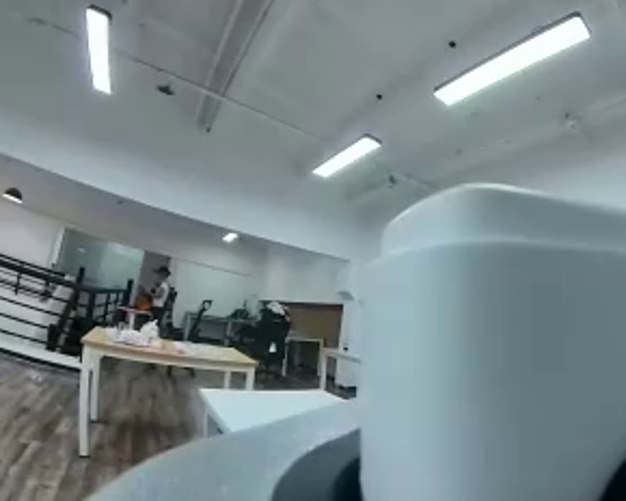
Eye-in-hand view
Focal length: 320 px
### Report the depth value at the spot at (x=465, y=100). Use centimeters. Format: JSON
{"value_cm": 261}

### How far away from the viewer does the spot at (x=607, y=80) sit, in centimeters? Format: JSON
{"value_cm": 162}

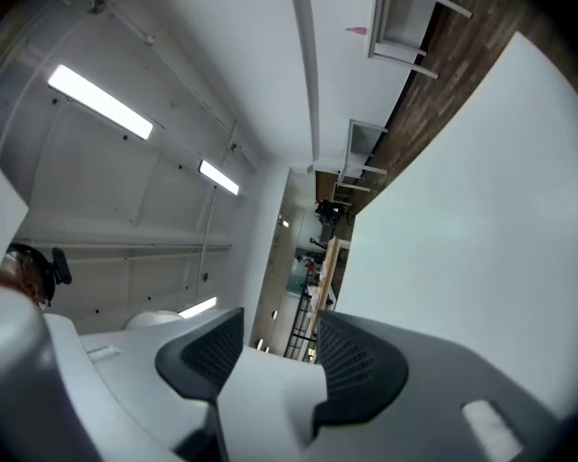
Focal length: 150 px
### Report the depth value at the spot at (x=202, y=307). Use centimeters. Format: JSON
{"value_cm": 246}

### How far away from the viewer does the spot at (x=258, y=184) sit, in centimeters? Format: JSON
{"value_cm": 411}

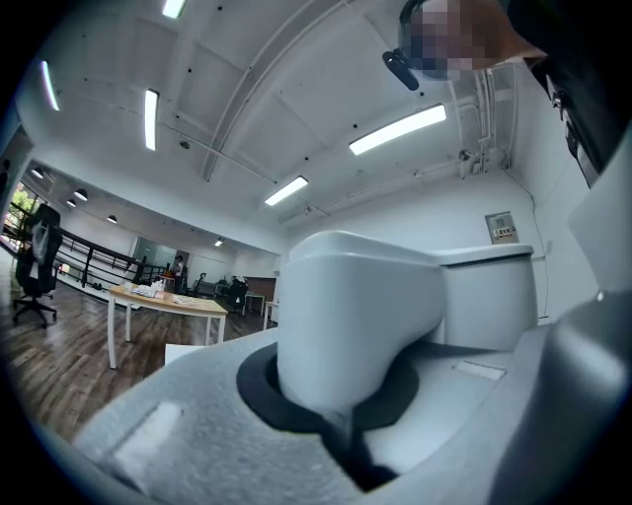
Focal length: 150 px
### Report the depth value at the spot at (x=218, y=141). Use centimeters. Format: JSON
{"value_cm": 200}

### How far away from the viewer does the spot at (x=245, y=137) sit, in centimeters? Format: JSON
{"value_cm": 201}

